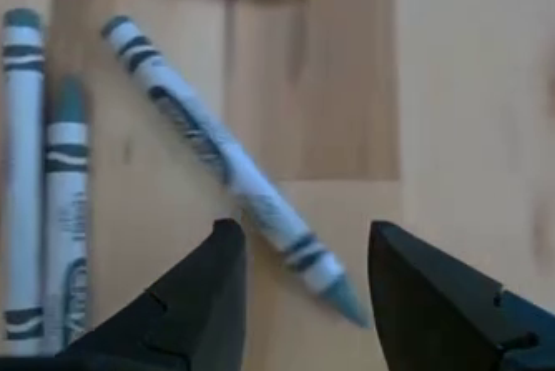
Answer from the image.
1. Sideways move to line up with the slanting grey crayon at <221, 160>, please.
0.8 in to the left
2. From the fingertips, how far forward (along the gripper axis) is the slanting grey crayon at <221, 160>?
approximately 1.0 in
